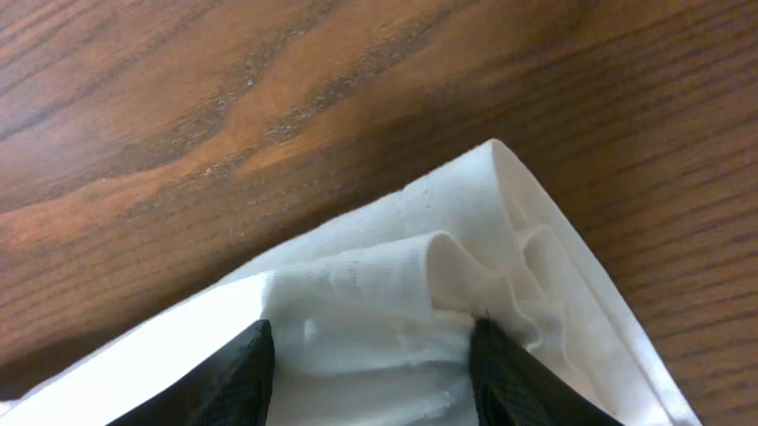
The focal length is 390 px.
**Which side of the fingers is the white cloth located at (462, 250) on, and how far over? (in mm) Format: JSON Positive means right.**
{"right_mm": 21}

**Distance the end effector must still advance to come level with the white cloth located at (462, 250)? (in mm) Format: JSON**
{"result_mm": 8}

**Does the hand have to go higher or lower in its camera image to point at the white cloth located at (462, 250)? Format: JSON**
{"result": "up"}

